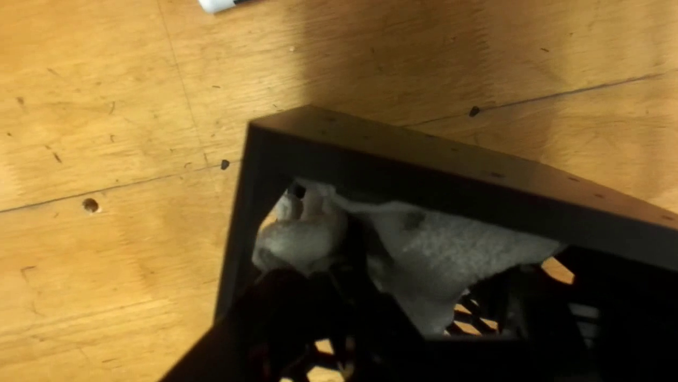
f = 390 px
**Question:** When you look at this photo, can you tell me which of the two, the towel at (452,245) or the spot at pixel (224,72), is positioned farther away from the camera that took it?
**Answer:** the spot at pixel (224,72)

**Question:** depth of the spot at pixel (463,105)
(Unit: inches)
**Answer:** 8.6 in

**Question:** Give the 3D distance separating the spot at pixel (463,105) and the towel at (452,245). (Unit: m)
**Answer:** 0.110 m

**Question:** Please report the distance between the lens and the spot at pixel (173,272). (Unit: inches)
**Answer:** 9.9 in

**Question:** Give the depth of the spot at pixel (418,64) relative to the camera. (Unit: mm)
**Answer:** 215 mm

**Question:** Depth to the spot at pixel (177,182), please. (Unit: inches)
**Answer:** 9.4 in

